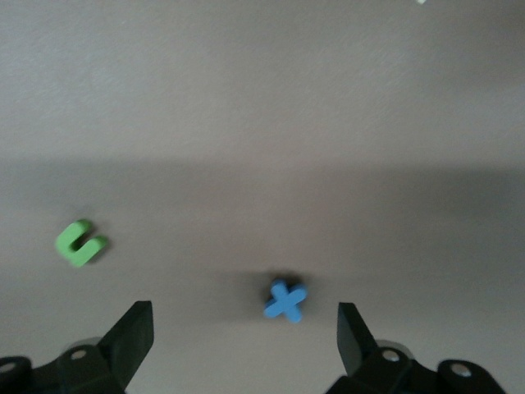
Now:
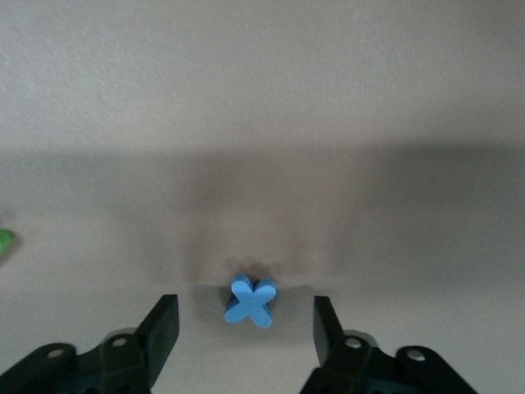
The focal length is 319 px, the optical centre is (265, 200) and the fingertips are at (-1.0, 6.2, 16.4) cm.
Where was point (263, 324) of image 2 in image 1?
[294, 319]
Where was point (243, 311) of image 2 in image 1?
[279, 307]
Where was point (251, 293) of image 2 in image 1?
[286, 293]
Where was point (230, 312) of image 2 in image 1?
[269, 308]
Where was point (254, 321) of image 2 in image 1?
[288, 316]
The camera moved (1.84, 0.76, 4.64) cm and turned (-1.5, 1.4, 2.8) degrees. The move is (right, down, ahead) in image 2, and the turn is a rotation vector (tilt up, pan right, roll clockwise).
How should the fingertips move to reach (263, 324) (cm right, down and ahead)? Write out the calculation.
In image 1: (294, 319)
Lens distortion: small
Corrected for the turn = (294, 319) rotated by (1.5, -1.4, -2.8) degrees = (291, 308)
Shift in x = 291 - 263 = 28 px
Pixels from centre = 291 - 265 = 26 px
Depth = (focal length * move right - pixels from centre * move ahead) / shift = (319 * 1.84 - 26 * 4.64) / 28 = (586.96 - 120.64) / 28 = 466.32 / 28 = 16.7 cm
Right of the camera = (x - centre x) * depth / focal length = (263 - 265) * 16.7 / 319 = -0.1 cm
Down from the camera = (y - centre y) * depth / focal length = (324 - 200) * 16.7 / 319 = 6.5 cm
From the fingertips = (right, down, depth) - fingertips = (-0.1, 6.5, 16.7) - (-1.0, 6.2, 16.4) = (0.9, 0.3, 0.3) cm
Would the fingertips close on that exact spot? yes
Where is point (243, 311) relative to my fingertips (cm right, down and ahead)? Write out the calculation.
In image 1: (279, 307)
Lens distortion: small
Corrected for the turn = (279, 307) rotated by (1.5, -1.4, -2.8) degrees = (276, 297)
Shift in x = 276 - 243 = 33 px
Pixels from centre = 276 - 265 = 11 px
Depth = (focal length * move right - pixels from centre * move ahead) / shift = (319 * 1.84 - 11 * 4.64) / 33 = (586.96 - 51.04) / 33 = 535.92 / 33 = 16.2 cm
Right of the camera = (x - centre x) * depth / focal length = (243 - 265) * 16.2 / 319 = -1.1 cm
Down from the camera = (y - centre y) * depth / focal length = (311 - 200) * 16.2 / 319 = 5.6 cm
From the fingertips = (right, down, depth) - fingertips = (-1.1, 5.6, 16.2) - (-1.0, 6.2, 16.4) = (-0.1, -0.6, -0.2) cm
Would the fingertips close on that exact spot? yes
